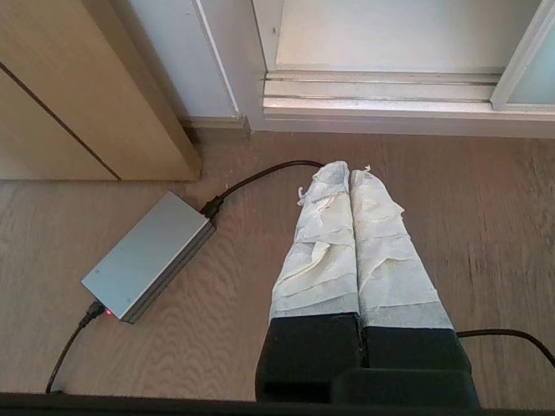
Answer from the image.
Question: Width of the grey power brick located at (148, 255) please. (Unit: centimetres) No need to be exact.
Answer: I'd estimate 11 cm.

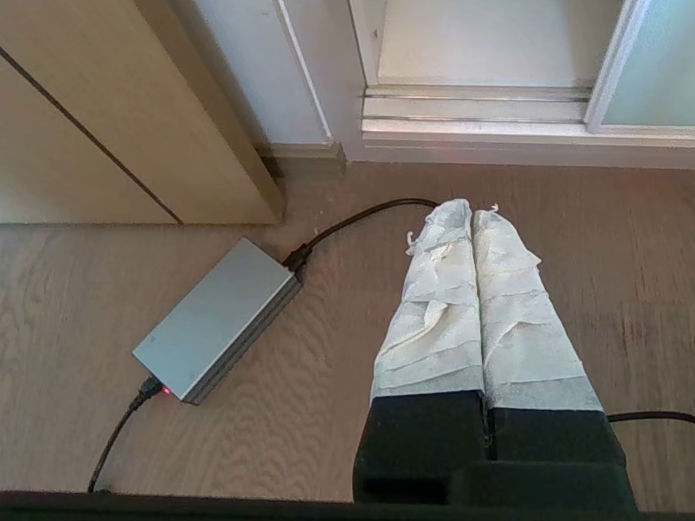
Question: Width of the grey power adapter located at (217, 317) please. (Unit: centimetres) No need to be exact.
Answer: I'd estimate 11 cm.

